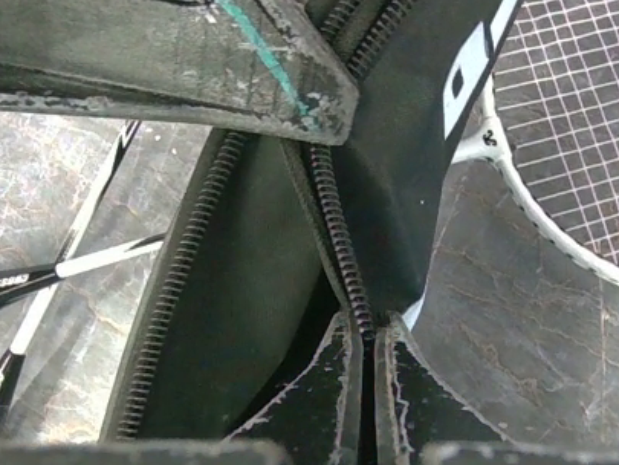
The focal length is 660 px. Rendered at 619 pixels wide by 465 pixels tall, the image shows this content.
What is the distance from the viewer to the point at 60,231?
38.0cm

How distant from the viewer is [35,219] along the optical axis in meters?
0.386

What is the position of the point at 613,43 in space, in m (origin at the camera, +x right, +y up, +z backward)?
(0.153, 0.095, -0.318)

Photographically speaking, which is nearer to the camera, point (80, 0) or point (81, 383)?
point (80, 0)

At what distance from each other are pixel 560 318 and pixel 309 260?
191mm

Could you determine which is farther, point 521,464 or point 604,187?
point 604,187

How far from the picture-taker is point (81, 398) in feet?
1.155

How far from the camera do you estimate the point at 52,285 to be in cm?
34.6

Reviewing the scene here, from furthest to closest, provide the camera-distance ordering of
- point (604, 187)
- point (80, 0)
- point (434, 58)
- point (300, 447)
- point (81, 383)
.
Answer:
point (81, 383) > point (604, 187) > point (434, 58) > point (80, 0) > point (300, 447)

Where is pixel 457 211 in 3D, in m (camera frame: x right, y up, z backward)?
(0.074, 0.010, -0.322)

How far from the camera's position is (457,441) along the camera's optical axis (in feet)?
0.250

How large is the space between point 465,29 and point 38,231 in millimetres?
298

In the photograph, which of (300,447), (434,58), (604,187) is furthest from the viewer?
(604,187)

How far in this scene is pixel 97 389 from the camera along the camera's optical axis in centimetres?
35.1

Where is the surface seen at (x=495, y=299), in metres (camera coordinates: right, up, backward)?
(0.089, -0.032, -0.307)

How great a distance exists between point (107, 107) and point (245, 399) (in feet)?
0.243

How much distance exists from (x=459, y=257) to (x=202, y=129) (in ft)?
0.518

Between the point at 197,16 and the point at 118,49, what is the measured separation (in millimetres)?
17

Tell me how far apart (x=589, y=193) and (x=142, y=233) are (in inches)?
9.09

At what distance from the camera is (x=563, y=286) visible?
0.300 metres

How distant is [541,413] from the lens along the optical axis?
0.289 meters

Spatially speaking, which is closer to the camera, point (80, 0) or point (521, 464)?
point (521, 464)

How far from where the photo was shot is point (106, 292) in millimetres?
363
